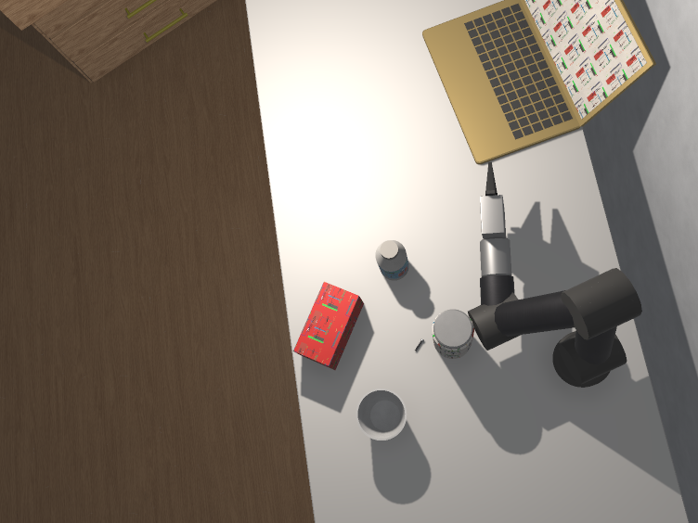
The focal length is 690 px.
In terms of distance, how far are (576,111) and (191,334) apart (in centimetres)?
131.9

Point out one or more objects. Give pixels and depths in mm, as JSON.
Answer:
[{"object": "jar", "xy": [452, 333], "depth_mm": 1075}, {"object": "box", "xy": [329, 325], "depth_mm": 1175}, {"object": "cup", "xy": [381, 414], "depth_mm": 1196}, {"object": "bottle", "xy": [392, 260], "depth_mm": 1157}]

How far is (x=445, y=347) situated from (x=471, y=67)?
0.567 metres

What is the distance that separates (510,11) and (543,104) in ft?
0.676

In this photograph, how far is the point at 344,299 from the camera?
1.182m

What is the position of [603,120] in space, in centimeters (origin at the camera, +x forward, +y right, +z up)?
(152.0, 56.1, 31.2)

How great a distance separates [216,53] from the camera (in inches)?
91.55

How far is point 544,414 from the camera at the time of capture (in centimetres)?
116.4

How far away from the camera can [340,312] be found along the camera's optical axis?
3.864ft

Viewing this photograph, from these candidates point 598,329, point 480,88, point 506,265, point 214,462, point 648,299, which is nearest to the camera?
point 598,329

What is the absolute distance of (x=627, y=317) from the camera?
2.939ft

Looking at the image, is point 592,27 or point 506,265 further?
point 592,27

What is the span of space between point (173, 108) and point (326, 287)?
1350mm

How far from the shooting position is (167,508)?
78.09 inches

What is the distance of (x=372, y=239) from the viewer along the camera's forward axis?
50.34 inches

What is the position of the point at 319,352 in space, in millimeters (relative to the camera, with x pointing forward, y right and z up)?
(1166, -49, -154)

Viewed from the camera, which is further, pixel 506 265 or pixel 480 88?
pixel 480 88

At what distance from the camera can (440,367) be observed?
1.206 metres
